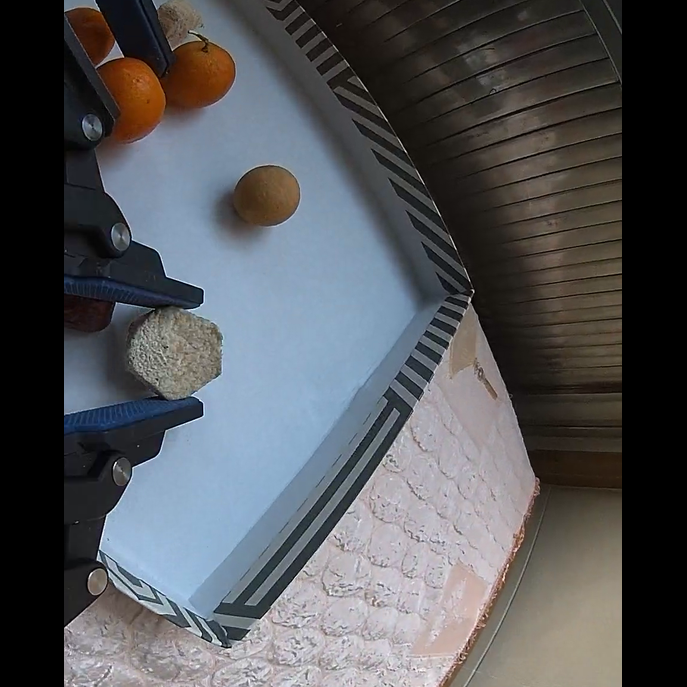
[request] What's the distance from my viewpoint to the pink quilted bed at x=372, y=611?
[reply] The estimated depth of the pink quilted bed at x=372, y=611 from the camera is 201 millimeters.
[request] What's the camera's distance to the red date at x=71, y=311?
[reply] The red date at x=71, y=311 lies at roughly 86 millimeters from the camera.
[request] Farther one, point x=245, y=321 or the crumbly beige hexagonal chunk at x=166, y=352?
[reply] Comparing point x=245, y=321 with the crumbly beige hexagonal chunk at x=166, y=352, the object at greater depth is point x=245, y=321.
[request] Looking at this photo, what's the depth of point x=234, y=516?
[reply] Along the camera's viewing axis, point x=234, y=516 is 136 millimeters out.
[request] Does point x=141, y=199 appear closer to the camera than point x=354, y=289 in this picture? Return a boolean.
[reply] true
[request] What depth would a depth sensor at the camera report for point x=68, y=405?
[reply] The estimated depth of point x=68, y=405 from the camera is 95 millimeters.
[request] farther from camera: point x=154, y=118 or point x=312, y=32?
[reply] Ranking point x=154, y=118 and point x=312, y=32 by depth, the farther comes out as point x=312, y=32.
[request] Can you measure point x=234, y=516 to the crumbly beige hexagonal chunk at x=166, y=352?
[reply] Going straight from point x=234, y=516 to the crumbly beige hexagonal chunk at x=166, y=352 covers 77 millimeters.
